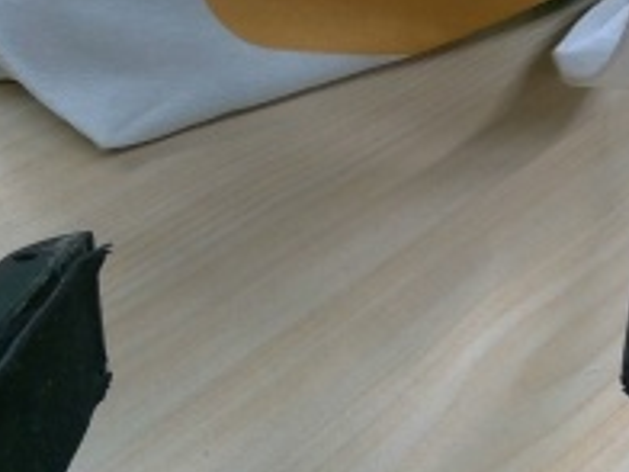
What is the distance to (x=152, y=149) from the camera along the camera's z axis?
0.612 feet

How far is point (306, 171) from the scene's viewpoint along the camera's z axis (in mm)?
188

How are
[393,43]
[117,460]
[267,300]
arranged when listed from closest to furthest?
[117,460] < [267,300] < [393,43]

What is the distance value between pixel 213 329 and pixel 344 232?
0.139ft

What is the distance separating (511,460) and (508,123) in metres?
0.10

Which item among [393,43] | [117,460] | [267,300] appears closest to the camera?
[117,460]

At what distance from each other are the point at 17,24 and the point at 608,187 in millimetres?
159

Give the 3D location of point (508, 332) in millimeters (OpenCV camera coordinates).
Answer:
(46, 23, 164)

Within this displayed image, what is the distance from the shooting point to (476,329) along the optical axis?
164 mm

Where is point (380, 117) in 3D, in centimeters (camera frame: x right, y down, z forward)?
(1.9, -3.5, 20.3)

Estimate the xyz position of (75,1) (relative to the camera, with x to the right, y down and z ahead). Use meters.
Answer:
(-0.054, -0.053, 0.157)

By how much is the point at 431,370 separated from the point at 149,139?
9.5 centimetres

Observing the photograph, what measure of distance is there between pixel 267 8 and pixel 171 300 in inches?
2.90

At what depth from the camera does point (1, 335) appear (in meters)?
0.07

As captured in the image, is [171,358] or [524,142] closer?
[171,358]

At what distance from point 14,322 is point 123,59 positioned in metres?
0.11

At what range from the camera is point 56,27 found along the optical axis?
161 mm

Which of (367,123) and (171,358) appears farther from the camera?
(367,123)

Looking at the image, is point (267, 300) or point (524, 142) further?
point (524, 142)

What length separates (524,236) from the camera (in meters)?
0.18

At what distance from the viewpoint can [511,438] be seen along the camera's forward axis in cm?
14.9

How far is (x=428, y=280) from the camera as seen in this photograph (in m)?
0.17

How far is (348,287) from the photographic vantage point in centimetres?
16.7
